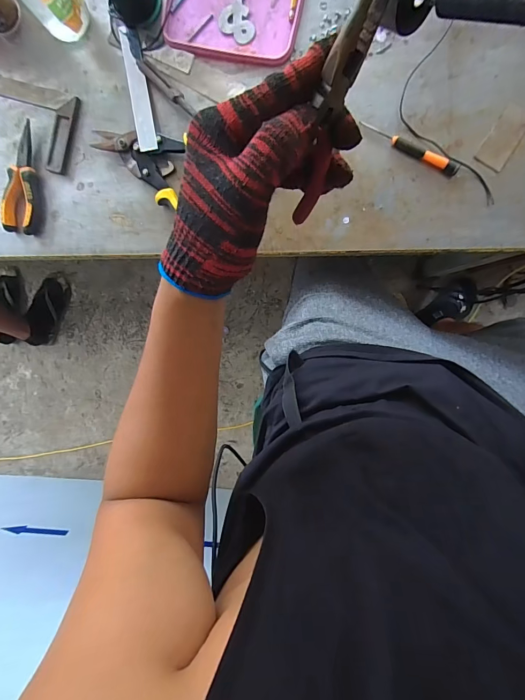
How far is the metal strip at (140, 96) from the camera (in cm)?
51.3
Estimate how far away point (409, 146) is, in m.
0.48
